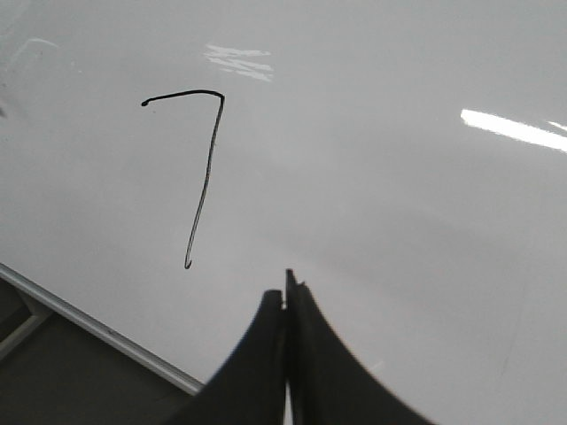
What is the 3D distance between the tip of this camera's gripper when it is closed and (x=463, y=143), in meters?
0.24

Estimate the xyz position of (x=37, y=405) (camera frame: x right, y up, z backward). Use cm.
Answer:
(-61.3, -51.4, -110.9)

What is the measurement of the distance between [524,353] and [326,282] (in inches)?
5.94

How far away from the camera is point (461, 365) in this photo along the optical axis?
1.087 ft

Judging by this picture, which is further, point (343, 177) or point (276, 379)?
point (343, 177)

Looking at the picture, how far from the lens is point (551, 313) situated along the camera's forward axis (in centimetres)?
30.1

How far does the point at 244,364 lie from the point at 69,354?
4.249ft

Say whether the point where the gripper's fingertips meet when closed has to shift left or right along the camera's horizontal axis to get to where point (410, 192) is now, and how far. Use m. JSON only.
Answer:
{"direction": "right", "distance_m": 0.094}

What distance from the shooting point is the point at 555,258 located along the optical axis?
295 millimetres

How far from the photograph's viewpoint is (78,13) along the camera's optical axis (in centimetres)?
44.7

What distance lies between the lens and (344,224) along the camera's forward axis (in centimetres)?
35.5

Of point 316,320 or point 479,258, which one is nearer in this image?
point 316,320

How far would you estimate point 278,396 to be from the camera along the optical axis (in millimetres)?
71

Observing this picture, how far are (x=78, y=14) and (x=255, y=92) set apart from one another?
219mm

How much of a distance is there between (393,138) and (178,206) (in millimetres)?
218

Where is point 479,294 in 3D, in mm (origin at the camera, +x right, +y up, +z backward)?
(144, -67, -318)

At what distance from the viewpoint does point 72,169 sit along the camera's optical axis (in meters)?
0.48

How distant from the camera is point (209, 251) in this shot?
421mm

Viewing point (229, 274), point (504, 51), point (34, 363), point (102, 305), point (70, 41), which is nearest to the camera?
point (504, 51)

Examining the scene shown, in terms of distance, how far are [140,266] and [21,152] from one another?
197 mm

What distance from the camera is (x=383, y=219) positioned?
0.34 meters

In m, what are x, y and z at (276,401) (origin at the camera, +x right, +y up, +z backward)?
(-0.001, -0.031, -0.068)

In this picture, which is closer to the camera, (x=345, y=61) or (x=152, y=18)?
(x=345, y=61)

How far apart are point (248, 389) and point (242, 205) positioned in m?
0.33

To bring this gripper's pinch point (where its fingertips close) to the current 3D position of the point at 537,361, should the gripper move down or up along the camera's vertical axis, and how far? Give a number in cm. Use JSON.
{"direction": "down", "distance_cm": 8.0}

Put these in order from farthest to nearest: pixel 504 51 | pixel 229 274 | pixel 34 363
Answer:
1. pixel 34 363
2. pixel 229 274
3. pixel 504 51

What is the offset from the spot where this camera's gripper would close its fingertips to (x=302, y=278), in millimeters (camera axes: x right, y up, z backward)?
(16, -34, -263)
